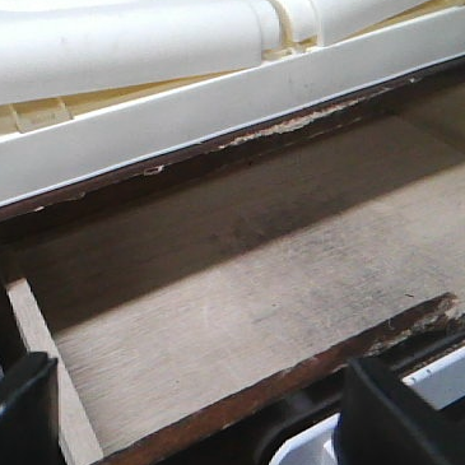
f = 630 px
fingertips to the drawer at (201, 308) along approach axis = 184 mm
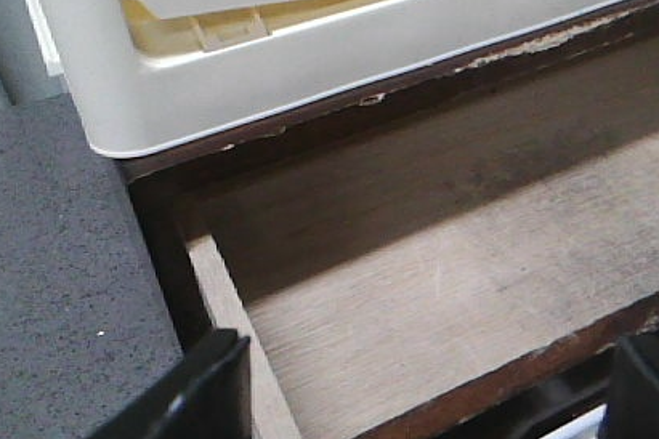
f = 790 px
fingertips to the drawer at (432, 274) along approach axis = 184 mm
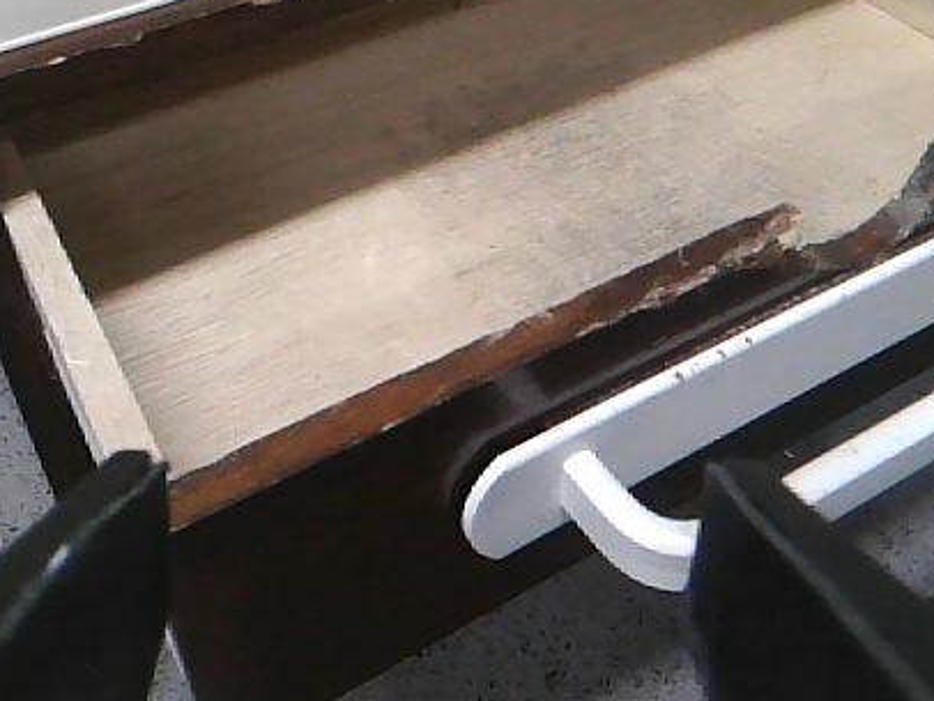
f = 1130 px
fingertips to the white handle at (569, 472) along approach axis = 84 mm
